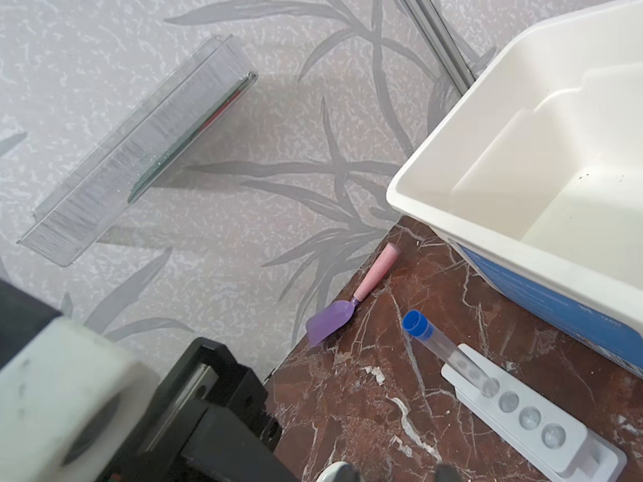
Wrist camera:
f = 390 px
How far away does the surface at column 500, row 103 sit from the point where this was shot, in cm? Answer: approx. 39.6 cm
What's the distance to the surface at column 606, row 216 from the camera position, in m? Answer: approx. 0.367 m
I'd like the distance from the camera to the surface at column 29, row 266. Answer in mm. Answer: approx. 659 mm
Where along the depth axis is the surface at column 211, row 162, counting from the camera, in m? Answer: approx. 0.687 m
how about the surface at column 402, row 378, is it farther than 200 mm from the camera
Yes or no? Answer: yes
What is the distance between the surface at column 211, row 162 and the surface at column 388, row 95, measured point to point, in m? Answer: approx. 0.337 m
